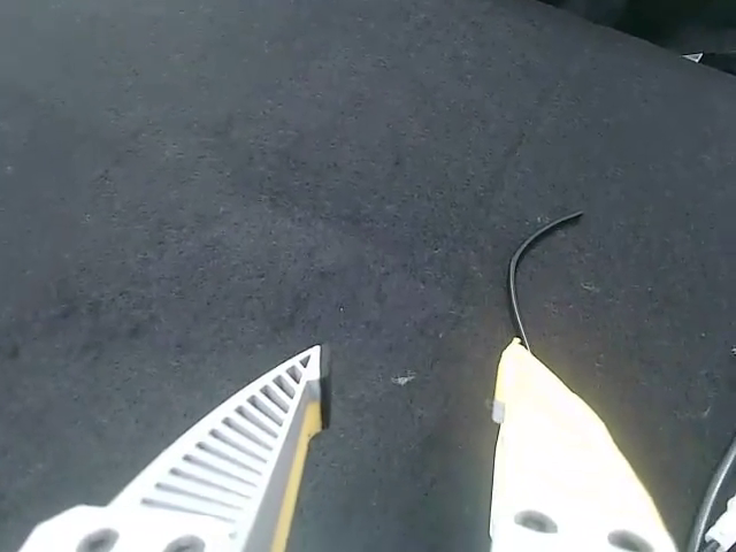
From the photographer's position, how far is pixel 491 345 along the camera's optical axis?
228 mm

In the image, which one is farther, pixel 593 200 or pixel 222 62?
pixel 222 62

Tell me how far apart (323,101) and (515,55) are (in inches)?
5.34

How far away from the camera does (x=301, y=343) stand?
0.22m

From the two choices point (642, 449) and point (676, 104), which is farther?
point (676, 104)

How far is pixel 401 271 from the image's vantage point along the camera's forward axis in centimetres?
24.4

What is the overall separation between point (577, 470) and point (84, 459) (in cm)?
17.3

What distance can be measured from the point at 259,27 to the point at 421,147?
136 mm

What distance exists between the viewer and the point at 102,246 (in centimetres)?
23.6

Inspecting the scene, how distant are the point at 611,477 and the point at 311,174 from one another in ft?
0.70

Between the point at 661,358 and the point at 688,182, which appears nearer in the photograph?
the point at 661,358

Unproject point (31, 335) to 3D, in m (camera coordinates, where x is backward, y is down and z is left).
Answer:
(-0.212, 0.026, 0.131)

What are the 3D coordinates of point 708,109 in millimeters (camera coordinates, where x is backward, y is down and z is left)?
(-331, -102, -223)

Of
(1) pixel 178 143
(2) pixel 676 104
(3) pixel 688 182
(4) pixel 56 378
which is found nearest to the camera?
(4) pixel 56 378

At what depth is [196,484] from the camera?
8.3 cm

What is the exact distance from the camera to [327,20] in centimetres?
34.1

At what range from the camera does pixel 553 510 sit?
7.5cm

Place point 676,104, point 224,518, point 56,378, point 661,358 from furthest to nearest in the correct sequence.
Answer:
point 676,104
point 661,358
point 56,378
point 224,518

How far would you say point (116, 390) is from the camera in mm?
203

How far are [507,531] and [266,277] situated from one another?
17.7cm

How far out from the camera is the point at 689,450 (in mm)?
213

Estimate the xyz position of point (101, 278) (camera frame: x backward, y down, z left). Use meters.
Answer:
(-0.227, 0.003, 0.110)
